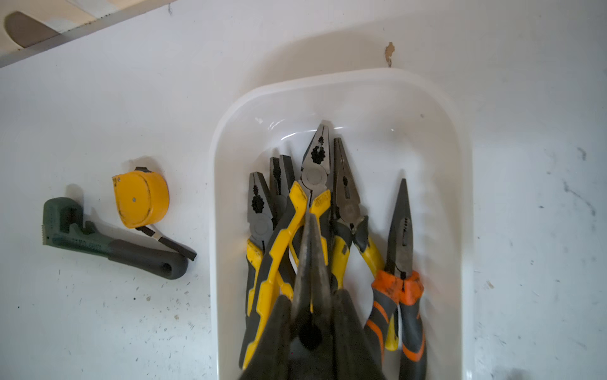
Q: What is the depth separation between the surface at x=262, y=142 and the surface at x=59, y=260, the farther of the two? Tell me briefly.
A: The front-to-back separation from the surface at x=262, y=142 back to the surface at x=59, y=260 is 3.8 inches.
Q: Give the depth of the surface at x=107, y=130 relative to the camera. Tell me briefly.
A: Looking through the camera, the surface at x=107, y=130 is about 10.7 inches away.
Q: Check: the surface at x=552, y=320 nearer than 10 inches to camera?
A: Yes
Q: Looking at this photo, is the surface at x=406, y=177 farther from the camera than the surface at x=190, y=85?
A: No
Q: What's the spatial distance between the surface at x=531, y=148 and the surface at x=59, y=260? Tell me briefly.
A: The surface at x=59, y=260 lies at a distance from the surface at x=531, y=148 of about 21.3 inches.
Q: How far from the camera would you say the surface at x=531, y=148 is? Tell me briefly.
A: Seen from the camera, the surface at x=531, y=148 lies at a depth of 6.2 inches.
